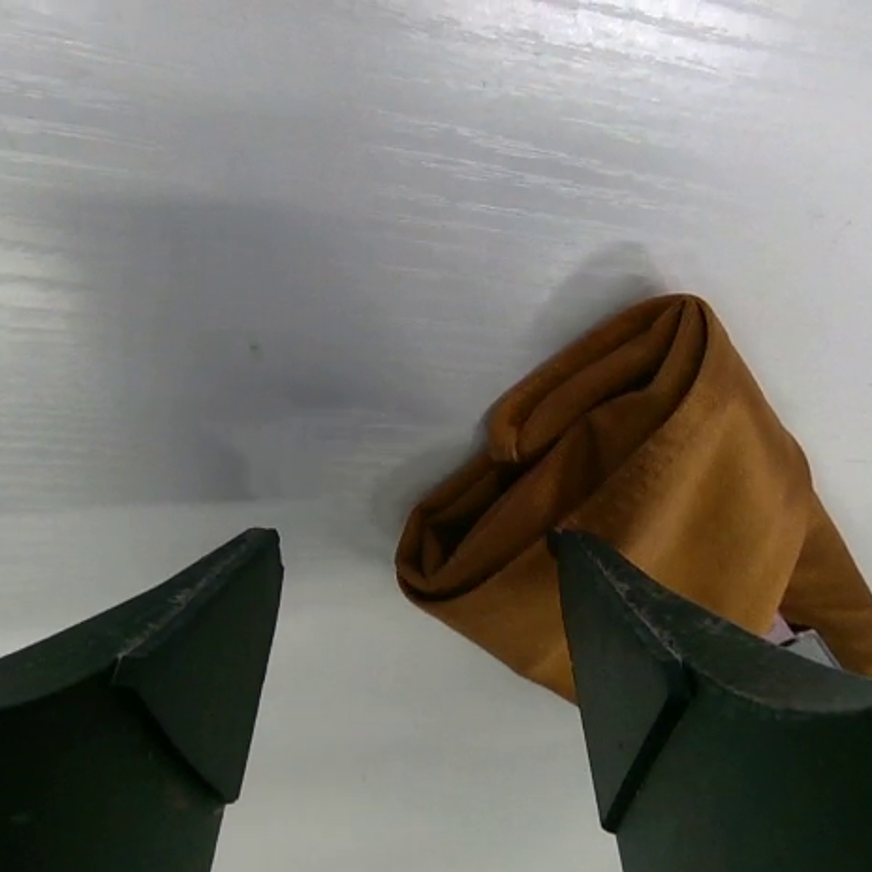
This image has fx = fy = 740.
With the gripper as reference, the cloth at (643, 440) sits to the right.
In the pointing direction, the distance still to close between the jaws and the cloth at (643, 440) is 0.6 inches.
